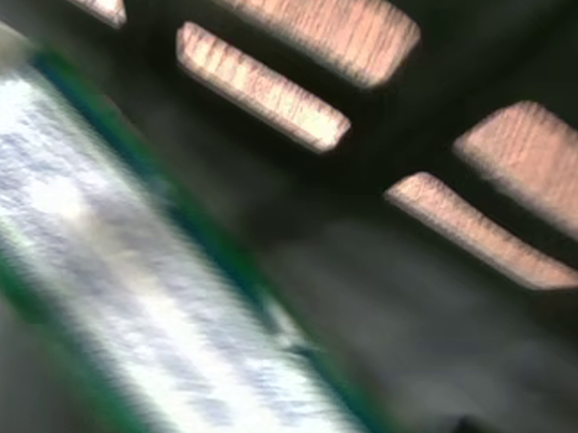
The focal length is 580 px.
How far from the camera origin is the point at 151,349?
2.40 inches

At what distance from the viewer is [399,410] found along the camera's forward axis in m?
0.10

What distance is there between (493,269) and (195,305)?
5.7 centimetres

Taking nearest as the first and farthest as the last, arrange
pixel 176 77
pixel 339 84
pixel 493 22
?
pixel 493 22 → pixel 339 84 → pixel 176 77

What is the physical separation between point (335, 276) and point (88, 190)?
55mm

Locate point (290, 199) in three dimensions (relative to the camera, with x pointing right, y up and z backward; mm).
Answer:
(0, 3, -105)

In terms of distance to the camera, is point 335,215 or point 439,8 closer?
point 439,8

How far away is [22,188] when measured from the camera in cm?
6.0

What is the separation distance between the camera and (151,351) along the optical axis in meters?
0.06

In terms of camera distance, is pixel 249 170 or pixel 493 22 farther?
pixel 249 170

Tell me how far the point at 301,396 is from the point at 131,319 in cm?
2.0

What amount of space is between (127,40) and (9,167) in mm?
42

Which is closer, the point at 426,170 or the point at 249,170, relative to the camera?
the point at 426,170

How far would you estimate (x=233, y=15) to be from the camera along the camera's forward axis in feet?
0.24

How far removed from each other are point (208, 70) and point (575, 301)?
0.214ft

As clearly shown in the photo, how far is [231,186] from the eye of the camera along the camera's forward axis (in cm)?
10.4

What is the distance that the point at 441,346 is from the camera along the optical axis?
0.345 ft

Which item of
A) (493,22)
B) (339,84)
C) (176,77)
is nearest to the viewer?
(493,22)

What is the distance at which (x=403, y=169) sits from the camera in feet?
0.27

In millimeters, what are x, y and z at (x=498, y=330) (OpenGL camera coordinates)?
(36, -20, -105)

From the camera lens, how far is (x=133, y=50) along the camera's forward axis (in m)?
0.10

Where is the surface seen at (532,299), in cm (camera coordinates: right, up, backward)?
(3.9, -1.4, -9.9)

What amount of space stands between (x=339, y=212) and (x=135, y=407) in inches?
2.15
